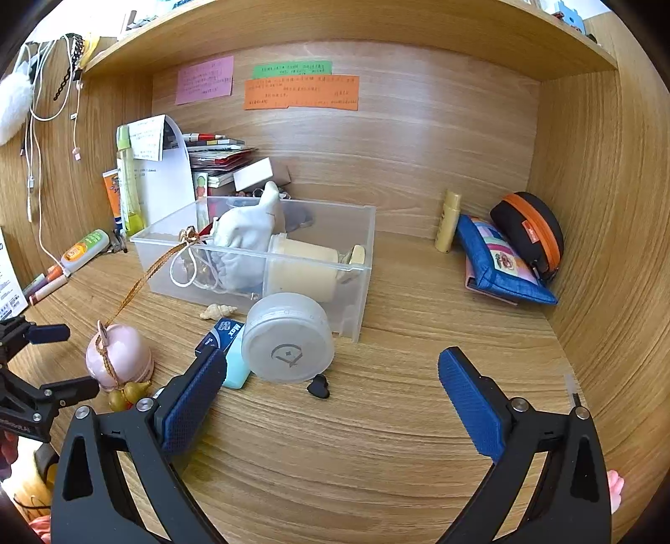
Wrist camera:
Input: Which direction, right or left as seen by the camera, moves the small yellow tube at [446, 222] horizontally farther from the white pouch at [245, 237]?
Output: Right
Input: When the small yellow tube at [446, 222] is pulled away from the white pouch at [245, 237], which side of the small yellow tube at [446, 222] goes first, right or left?
Output: Right
